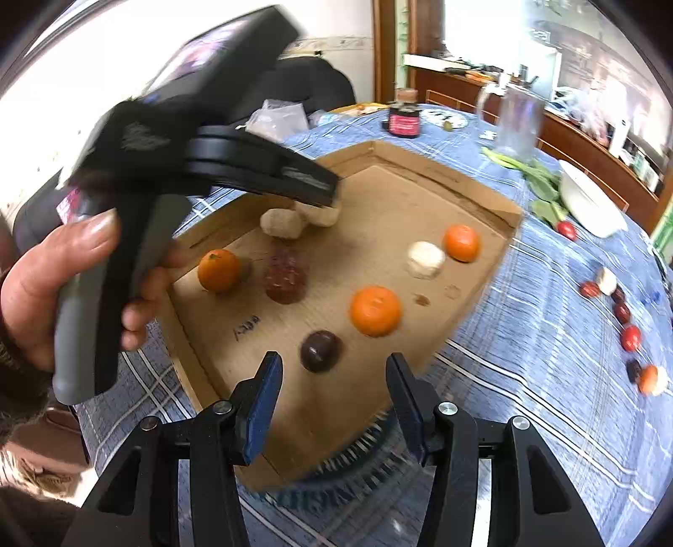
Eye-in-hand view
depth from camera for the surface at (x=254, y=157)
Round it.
8 cm

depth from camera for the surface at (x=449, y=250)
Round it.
20 cm

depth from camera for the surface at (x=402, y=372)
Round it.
10 cm

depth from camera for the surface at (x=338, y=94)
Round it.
102 cm

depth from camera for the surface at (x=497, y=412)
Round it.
13 cm

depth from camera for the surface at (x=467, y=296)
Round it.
19 cm

